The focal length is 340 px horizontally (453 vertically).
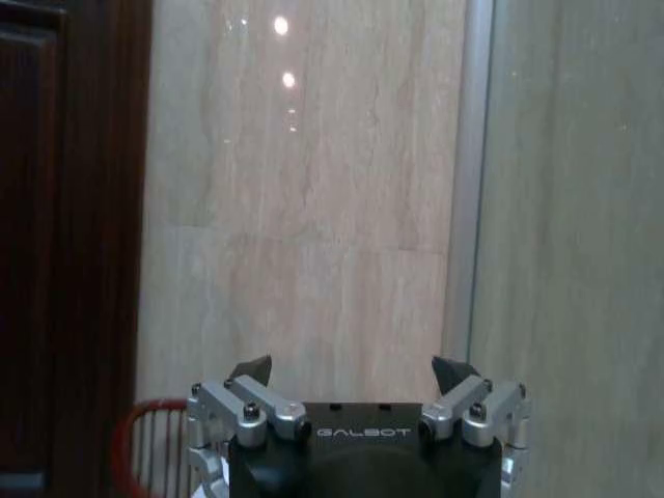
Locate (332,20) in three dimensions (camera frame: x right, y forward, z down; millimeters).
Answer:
(-5, 576, -300)

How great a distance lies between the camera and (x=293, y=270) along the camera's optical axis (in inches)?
22.88

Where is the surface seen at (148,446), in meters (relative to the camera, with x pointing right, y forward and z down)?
(-0.299, 0.536, 0.232)

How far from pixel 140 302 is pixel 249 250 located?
19.4 cm

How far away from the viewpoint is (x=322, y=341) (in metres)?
0.588

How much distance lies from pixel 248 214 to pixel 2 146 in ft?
1.416

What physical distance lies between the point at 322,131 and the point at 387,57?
0.149 m

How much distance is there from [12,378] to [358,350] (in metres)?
0.619

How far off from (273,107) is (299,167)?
8.7cm

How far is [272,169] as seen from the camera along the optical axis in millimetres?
574

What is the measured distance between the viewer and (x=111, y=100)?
53.1 centimetres

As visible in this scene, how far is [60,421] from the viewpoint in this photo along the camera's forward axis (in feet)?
1.991

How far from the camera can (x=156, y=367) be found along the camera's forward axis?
1.871 ft

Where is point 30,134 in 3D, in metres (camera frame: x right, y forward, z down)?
(-0.527, 0.580, -0.155)

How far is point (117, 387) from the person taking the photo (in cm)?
55.0

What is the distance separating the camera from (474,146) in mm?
575

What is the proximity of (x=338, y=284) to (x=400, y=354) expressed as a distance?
14.5 cm

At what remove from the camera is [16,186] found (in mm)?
585
